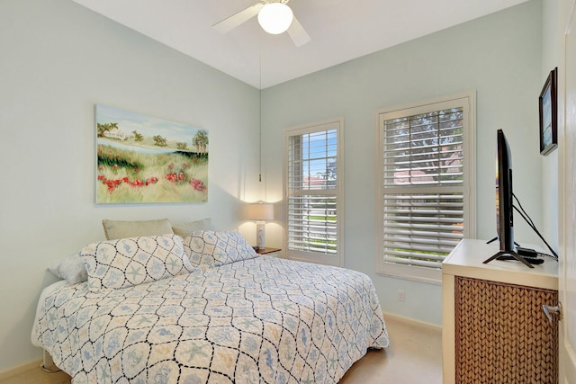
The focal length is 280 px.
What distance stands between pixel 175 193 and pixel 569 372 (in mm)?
3109

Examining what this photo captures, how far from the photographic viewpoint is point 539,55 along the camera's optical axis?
91.1 inches

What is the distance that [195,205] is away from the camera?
3346 millimetres

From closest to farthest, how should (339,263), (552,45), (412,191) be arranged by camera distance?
1. (552,45)
2. (412,191)
3. (339,263)

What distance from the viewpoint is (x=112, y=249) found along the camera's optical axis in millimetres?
2051

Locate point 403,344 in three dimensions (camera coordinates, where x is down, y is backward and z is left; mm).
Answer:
(1344, -2502, -1016)

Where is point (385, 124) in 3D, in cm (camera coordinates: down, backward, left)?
(-74, -311, -107)

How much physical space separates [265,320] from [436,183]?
2.17 meters

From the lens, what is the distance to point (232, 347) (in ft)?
4.08

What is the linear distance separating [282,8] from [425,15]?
1.50 metres

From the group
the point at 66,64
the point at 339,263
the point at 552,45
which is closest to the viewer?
the point at 552,45

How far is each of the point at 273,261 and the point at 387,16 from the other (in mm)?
2505

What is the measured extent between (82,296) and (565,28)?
266 cm

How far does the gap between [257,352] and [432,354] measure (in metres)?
1.79

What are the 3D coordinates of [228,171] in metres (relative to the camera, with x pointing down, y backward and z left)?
(-0.27, -3.75, 0.79)

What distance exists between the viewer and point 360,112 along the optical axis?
130 inches

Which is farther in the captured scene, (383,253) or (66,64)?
(383,253)

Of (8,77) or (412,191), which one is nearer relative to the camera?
(8,77)

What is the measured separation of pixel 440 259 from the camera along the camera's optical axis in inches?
107

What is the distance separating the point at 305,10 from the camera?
96.7 inches

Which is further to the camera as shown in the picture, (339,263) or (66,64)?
(339,263)

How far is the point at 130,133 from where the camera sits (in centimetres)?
275

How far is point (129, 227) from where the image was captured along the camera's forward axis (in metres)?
2.47
